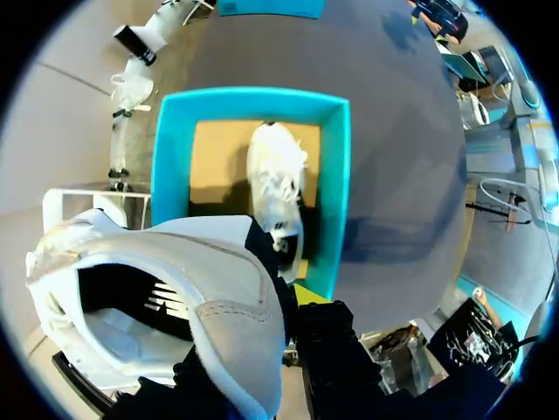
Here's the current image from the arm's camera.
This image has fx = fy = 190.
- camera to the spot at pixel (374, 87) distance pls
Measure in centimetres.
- Approx. 36.1 centimetres
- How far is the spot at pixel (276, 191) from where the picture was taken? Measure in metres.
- Approx. 0.296 metres
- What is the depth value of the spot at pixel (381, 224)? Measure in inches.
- Approx. 16.6 inches
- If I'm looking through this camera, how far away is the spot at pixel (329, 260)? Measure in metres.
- Approx. 0.295 metres
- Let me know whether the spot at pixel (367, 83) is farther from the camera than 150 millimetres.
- Yes
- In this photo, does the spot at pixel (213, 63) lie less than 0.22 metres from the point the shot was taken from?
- No
